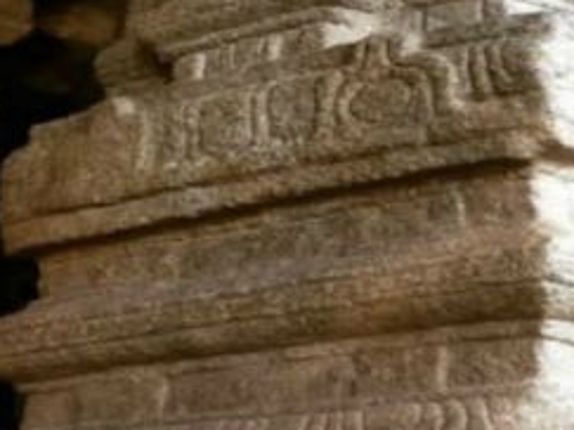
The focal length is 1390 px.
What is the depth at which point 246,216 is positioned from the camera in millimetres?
2142

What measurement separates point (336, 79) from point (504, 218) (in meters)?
0.37

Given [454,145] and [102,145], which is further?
[102,145]

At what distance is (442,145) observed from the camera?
6.18ft

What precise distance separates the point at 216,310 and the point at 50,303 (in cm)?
43

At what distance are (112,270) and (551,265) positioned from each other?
2.86ft

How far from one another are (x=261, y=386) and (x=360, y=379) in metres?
0.18

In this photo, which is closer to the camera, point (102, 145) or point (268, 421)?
point (268, 421)

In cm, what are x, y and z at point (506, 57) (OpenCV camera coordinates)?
(30, -21, 185)

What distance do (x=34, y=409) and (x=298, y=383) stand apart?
606 millimetres

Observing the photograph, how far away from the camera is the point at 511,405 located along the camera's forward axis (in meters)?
1.65

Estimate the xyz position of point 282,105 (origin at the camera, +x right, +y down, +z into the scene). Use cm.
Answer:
(-1, -17, 210)

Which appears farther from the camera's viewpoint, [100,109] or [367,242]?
[100,109]

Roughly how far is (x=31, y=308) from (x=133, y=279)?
0.75ft

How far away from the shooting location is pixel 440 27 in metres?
2.09

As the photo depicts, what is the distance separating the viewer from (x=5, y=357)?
2.37 m

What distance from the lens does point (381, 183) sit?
1.97 meters

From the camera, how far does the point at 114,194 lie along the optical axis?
228 cm

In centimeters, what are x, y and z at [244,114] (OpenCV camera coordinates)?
(-7, -16, 214)

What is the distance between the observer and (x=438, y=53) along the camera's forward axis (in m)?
1.94

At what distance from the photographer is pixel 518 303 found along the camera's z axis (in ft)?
5.58
